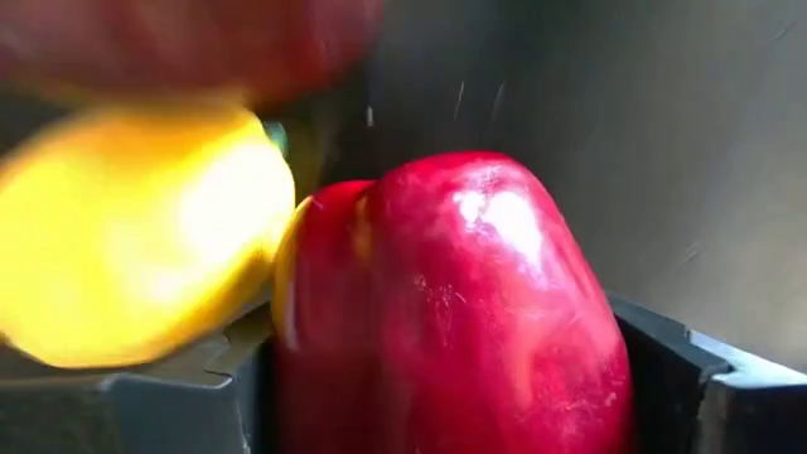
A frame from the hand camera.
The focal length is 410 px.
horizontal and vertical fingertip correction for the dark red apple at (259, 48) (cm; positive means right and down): -3.4, -6.0
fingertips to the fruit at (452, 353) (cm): 4.9
